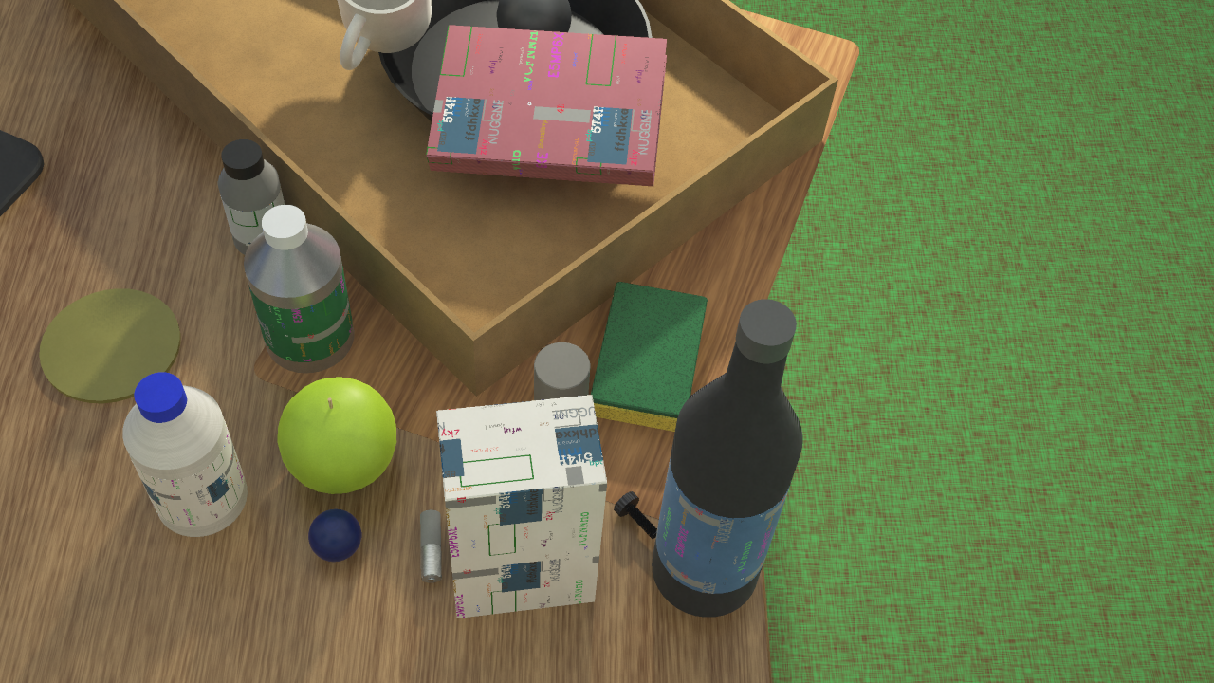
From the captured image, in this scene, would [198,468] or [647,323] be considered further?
[647,323]

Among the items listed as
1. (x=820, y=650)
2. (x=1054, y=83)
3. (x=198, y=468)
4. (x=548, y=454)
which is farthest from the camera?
(x=1054, y=83)

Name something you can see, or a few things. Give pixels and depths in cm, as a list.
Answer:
- book [548,105]: 110.1 cm

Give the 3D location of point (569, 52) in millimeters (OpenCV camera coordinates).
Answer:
(-31, -238, 1120)

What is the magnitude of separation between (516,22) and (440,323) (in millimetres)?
326

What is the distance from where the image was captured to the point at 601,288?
1071mm

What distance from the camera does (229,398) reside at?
1.022 meters

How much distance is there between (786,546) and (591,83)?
94.8 cm

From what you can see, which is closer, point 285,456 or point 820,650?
point 285,456

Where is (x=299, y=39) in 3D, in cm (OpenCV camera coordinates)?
(-28.0, -27.4, 123.6)

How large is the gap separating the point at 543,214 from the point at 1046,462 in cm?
112.1

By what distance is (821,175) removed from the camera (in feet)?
7.431

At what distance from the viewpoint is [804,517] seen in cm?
190.2

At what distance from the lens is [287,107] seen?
1188 mm

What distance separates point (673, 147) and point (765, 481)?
0.469 metres

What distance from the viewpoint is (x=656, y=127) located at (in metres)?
1.090

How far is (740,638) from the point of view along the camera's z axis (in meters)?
0.935

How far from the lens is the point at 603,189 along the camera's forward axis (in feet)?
3.784
